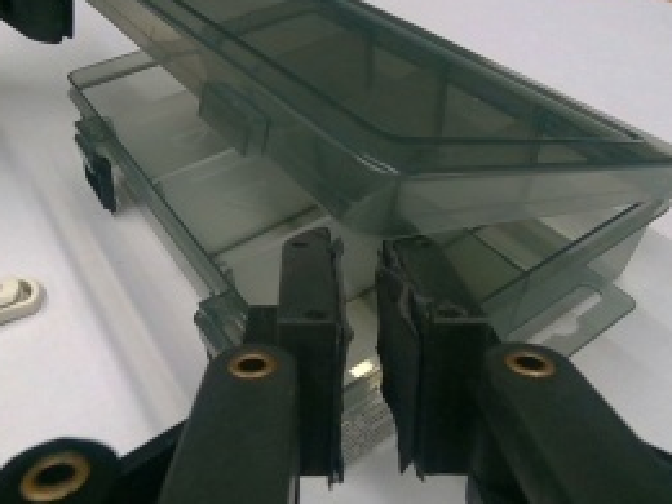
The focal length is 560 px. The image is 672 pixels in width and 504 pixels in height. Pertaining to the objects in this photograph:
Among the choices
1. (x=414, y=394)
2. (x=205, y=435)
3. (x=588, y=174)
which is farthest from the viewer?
(x=588, y=174)

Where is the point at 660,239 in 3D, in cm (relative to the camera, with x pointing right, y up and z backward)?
(11.9, 0.5, -21.2)

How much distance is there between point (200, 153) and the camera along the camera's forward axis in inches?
8.62

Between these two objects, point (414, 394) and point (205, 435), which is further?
point (414, 394)

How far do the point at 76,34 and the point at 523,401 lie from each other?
387mm

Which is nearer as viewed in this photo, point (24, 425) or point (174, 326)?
point (24, 425)

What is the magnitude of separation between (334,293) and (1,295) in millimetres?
150

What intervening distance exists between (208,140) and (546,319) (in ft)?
0.483

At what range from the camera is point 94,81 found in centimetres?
23.5

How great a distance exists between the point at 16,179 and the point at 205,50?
0.542 ft

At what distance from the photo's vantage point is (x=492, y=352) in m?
0.074

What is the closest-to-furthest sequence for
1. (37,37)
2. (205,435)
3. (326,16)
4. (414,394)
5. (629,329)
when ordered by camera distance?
(205,435)
(414,394)
(629,329)
(37,37)
(326,16)

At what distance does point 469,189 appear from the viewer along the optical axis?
9.8cm

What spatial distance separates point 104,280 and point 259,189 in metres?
0.066

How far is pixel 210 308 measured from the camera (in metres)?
0.140

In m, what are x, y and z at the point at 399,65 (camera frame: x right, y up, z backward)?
(0.026, 0.079, -0.237)

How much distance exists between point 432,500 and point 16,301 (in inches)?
5.85

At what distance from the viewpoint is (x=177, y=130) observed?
22.0 cm

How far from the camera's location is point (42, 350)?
179mm

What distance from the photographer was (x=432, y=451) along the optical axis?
79 mm

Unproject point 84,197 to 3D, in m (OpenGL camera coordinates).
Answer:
(-0.109, 0.023, -0.236)

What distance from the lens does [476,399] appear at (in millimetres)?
74

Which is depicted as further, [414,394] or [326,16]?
[326,16]
